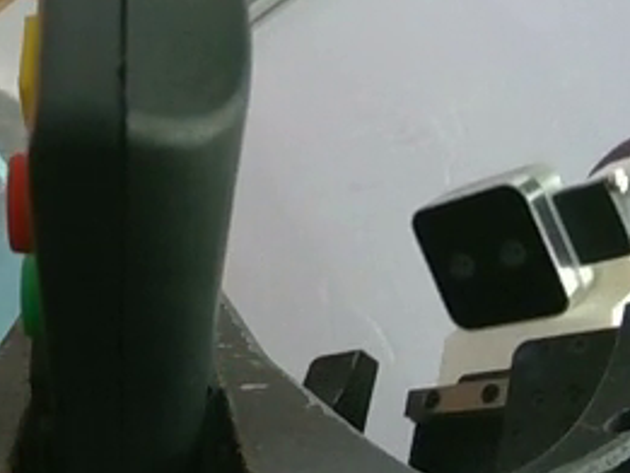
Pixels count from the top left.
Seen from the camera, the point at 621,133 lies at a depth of 82.7 cm.
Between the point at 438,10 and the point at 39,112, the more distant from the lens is the point at 438,10.
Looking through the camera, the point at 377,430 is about 82.8 cm away.
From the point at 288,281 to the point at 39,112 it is 84.1 cm.
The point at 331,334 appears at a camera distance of 86.5 cm.
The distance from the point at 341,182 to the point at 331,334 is 14.2 cm.
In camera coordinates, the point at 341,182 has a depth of 89.8 cm.
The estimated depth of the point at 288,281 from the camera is 89.1 cm.
